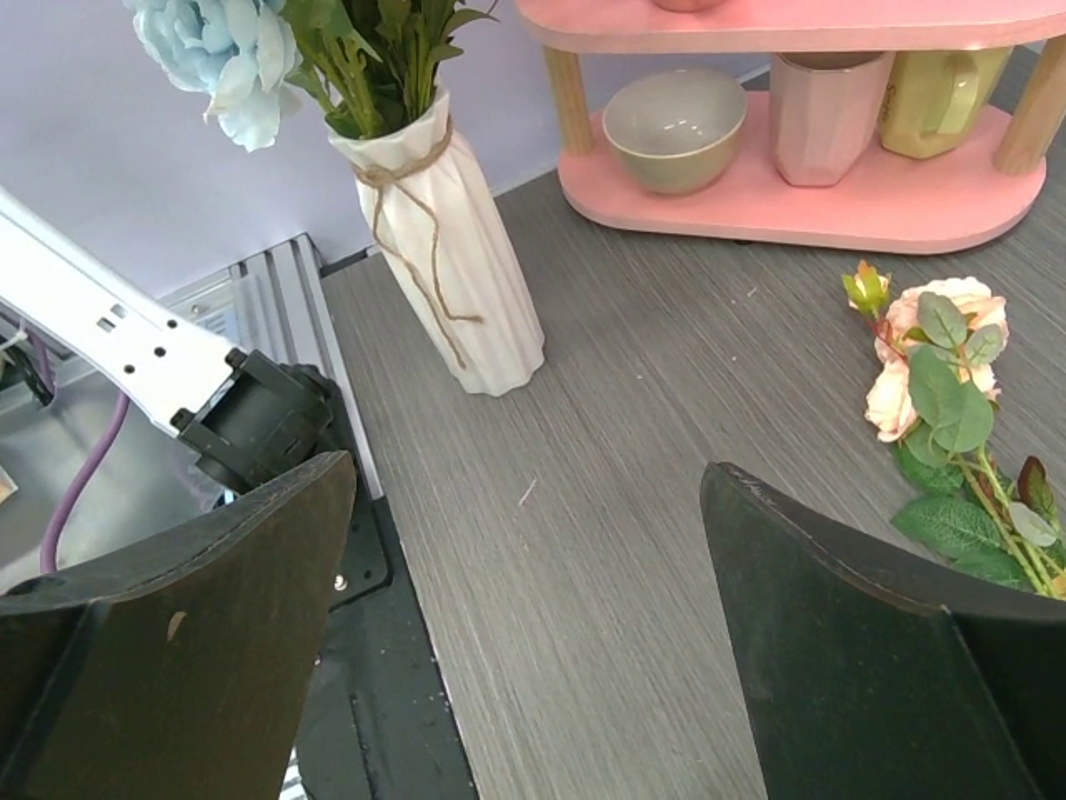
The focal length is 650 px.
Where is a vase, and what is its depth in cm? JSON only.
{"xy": [427, 204], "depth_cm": 36.3}
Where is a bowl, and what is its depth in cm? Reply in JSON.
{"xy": [672, 125], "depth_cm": 56.0}
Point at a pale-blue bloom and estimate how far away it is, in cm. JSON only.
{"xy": [227, 50], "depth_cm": 23.0}
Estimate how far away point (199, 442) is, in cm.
37.0
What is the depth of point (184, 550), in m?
0.09
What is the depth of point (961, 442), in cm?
37.7
